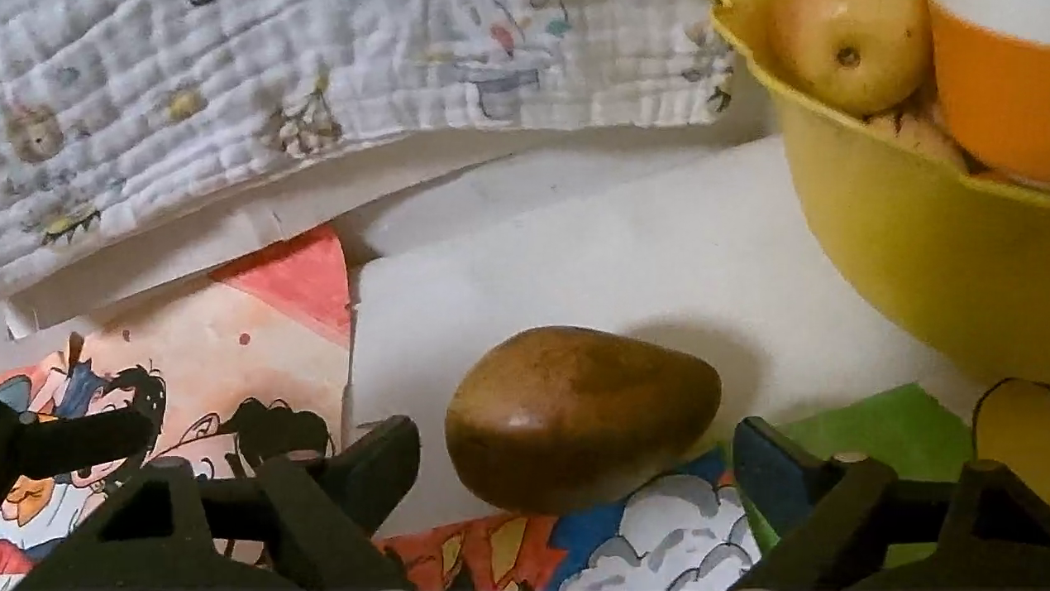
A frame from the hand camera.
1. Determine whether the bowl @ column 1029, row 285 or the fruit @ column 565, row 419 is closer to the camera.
bowl
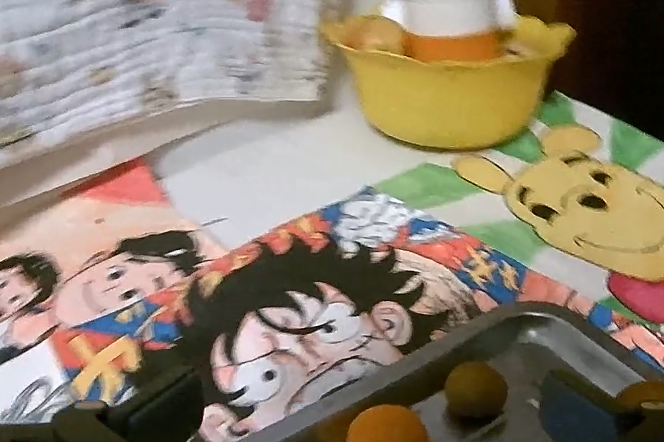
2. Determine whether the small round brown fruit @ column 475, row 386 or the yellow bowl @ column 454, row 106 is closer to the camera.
small round brown fruit
